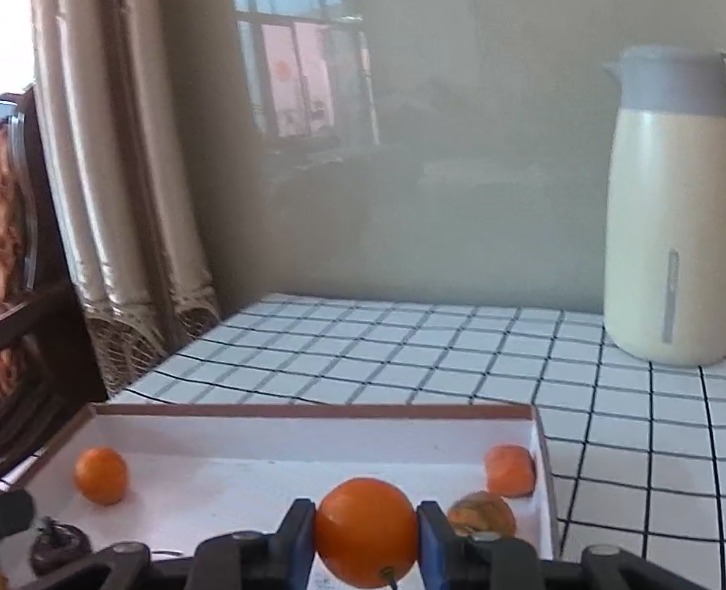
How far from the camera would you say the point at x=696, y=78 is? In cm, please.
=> 34.5 centimetres
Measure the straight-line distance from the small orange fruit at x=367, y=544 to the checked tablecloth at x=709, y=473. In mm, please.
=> 283 millimetres
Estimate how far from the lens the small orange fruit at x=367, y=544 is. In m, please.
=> 0.119 metres
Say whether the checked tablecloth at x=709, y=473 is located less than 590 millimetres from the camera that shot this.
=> Yes
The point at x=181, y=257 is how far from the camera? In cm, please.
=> 69.9 centimetres
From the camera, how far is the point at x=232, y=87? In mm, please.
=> 663 millimetres
